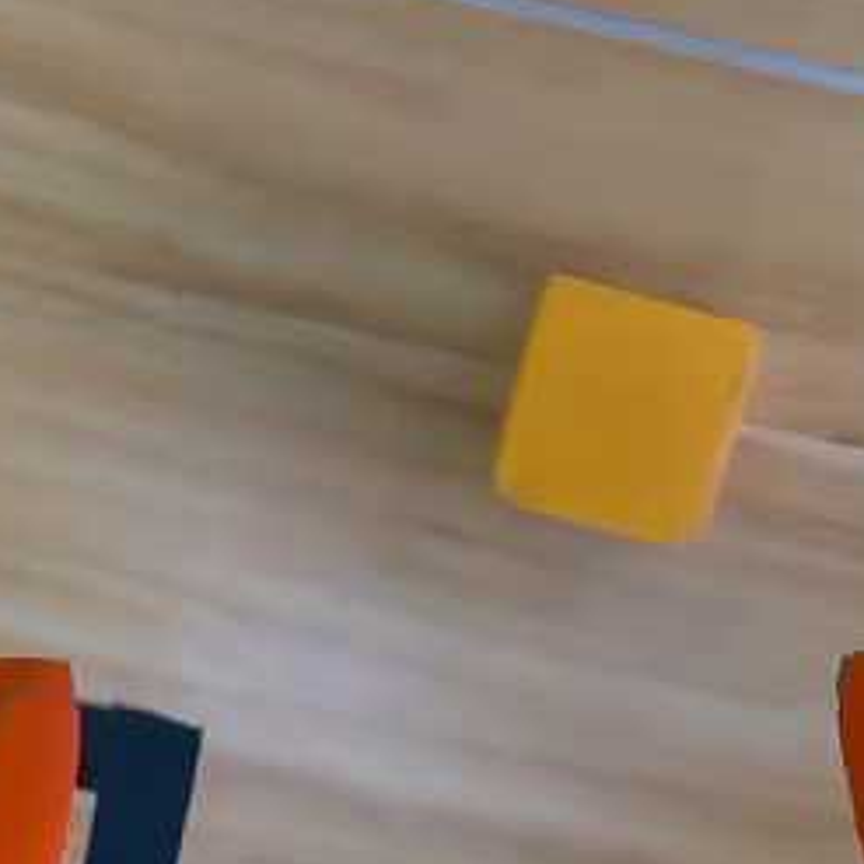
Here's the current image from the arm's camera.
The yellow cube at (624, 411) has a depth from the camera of 9 inches.
